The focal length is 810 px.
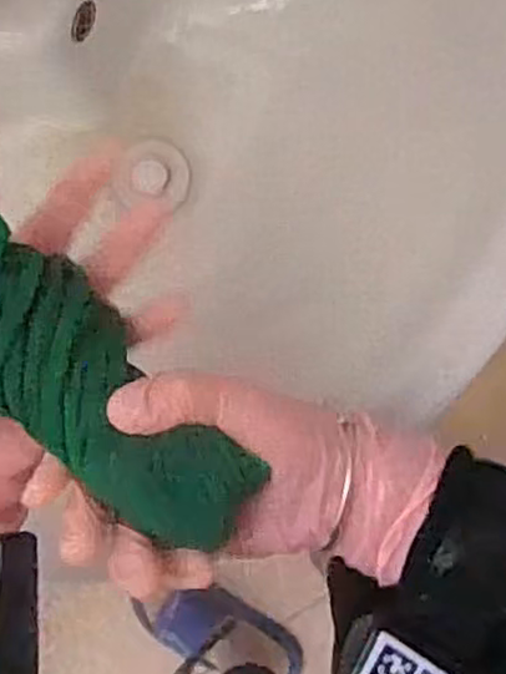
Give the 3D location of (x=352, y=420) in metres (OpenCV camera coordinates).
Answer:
(0.044, 0.036, 0.375)

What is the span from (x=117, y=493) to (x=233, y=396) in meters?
0.061

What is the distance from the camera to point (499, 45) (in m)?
0.488

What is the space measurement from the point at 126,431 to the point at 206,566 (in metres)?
0.064

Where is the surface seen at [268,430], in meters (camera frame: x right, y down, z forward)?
(0.006, 0.038, 0.345)

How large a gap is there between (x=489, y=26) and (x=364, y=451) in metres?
0.285

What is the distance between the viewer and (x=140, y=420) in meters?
0.324

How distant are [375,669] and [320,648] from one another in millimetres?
37

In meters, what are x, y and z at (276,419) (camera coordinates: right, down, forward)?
(0.009, 0.033, 0.344)

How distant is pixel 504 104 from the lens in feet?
1.618

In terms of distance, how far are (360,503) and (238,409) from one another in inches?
2.86

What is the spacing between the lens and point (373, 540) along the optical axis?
0.369 meters

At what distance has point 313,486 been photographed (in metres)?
0.359

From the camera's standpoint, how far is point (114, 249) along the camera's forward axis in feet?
1.221

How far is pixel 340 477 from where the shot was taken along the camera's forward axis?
14.16 inches

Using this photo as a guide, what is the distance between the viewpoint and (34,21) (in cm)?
51.1

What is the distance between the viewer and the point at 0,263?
321mm
